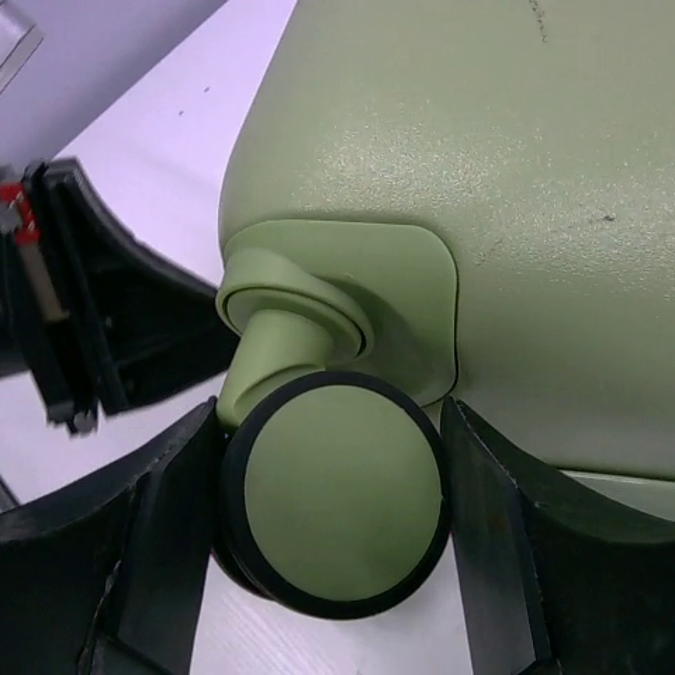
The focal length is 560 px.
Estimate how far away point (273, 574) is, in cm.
11.3
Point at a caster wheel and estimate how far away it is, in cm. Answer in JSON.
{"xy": [332, 492], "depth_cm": 11.9}
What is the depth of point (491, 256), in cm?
12.7
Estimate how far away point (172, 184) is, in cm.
51.6
